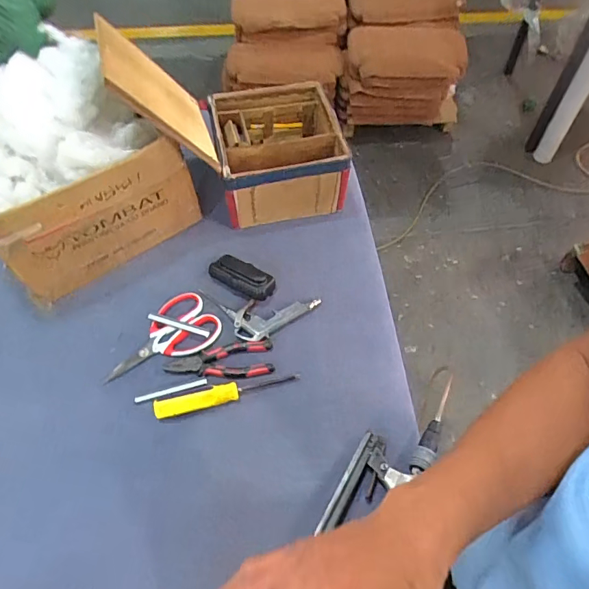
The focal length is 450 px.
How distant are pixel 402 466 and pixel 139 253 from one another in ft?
1.730

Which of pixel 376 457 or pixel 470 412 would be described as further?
pixel 470 412

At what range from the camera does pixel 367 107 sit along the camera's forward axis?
70.73 inches

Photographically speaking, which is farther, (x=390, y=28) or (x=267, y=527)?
(x=390, y=28)

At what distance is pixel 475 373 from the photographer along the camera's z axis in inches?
56.76

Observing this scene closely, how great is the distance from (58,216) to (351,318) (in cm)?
44.6

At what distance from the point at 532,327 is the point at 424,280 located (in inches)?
15.29

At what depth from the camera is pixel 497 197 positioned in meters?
1.709

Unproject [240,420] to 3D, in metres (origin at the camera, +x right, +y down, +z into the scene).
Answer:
(-0.074, 0.173, 0.610)

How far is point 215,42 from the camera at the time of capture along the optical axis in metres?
2.232

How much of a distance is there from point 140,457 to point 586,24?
1791 mm

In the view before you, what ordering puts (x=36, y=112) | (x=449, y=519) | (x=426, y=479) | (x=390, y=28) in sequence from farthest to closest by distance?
(x=390, y=28) → (x=36, y=112) → (x=426, y=479) → (x=449, y=519)

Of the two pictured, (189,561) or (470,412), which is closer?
(189,561)

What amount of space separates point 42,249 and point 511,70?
2.252 metres

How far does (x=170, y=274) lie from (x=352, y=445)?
38.7 centimetres

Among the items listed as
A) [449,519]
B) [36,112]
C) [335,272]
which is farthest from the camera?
[335,272]

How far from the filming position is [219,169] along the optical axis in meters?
0.694

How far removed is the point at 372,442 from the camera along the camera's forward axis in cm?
58.0

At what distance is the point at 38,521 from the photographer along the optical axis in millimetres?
545

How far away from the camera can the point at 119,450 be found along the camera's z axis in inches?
23.39

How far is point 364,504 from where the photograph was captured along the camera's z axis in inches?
21.65

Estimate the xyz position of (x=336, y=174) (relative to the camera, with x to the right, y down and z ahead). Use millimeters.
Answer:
(70, -199, 742)

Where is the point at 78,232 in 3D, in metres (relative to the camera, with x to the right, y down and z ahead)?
(-0.314, -0.090, 0.650)
